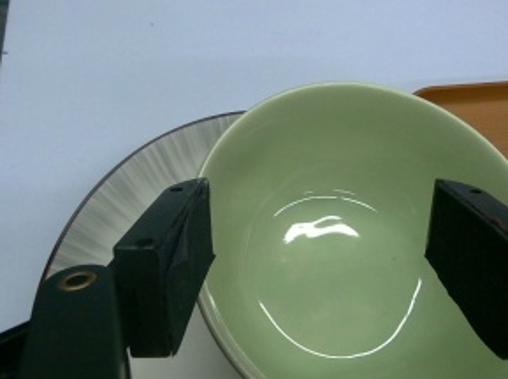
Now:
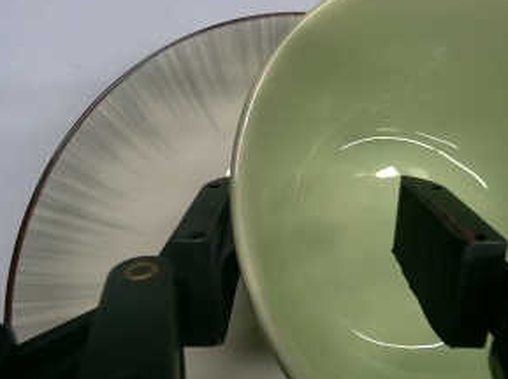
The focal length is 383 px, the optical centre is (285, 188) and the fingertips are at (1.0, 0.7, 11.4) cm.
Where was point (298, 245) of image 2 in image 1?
[251, 286]
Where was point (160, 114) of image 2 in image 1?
[145, 191]
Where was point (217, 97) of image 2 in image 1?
[189, 176]
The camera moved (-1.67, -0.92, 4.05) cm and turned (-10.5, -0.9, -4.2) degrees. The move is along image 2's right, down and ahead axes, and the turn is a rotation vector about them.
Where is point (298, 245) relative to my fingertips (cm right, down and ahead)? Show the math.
In image 1: (251, 286)
Lens distortion: small
With the camera's turn undone = (251, 286) rotated by (10.5, 0.9, 4.2) degrees = (254, 211)
Shift in x = 254 - 298 = -44 px
Pixels from centre = 254 - 285 = -31 px
Depth = (focal length * move right - pixels from centre * move ahead) / shift = (383 * (-1.67) - (-31) * 4.05) / (-44) = (-639.61 - (-125.55)) / (-44) = -514.06 / (-44) = 11.7 cm
Right of the camera = (x - centre x) * depth / focal length = (298 - 285) * 11.7 / 383 = 0.4 cm
Down from the camera = (y - centre y) * depth / focal length = (245 - 188) * 11.7 / 383 = 1.7 cm
Offset = (right, down, depth) - fingertips = (0.4, 1.7, 11.7) - (1.0, 0.7, 11.4) = (-0.6, 1.0, 0.3) cm
Between the fingers? maybe
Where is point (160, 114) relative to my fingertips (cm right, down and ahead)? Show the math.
In image 1: (145, 191)
Lens distortion: small
With the camera's turn undone = (145, 191) rotated by (10.5, 0.9, 4.2) degrees = (152, 110)
Shift in x = 152 - 160 = -8 px, too small to triangulate
Depth ~ 12.8 cm
Right of the camera = (x - centre x) * depth / focal length = (160 - 285) * 12.8 / 383 = -4.2 cm
Down from the camera = (y - centre y) * depth / focal length = (114 - 188) * 12.8 / 383 = -2.5 cm
Offset = (right, down, depth) - fingertips = (-4.2, -2.5, 12.8) - (1.0, 0.7, 11.4) = (-5.2, -3.2, 1.4) cm
Between the fingers? no
